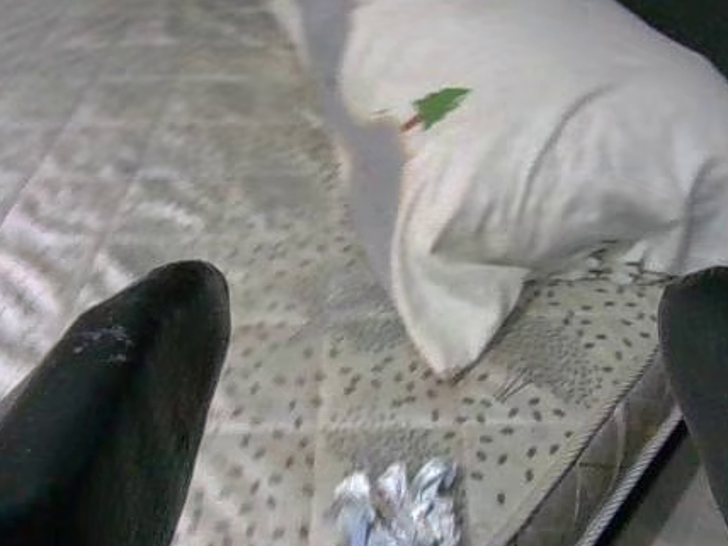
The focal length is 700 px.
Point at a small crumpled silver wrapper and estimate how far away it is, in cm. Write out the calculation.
Position in the image: (397, 536)
Endpoints: (345, 545), (462, 535)
Apparent span = sqrt((462 - 345)**2 + (545 - 535)**2) = 117 px
Actual span ~ 6.7 cm
Distance from the camera = focal length * actual span / apparent span = 700 * 6.7 / 117 = 40.1 cm
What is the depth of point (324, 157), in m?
0.679
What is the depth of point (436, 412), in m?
0.475
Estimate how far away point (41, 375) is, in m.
0.067
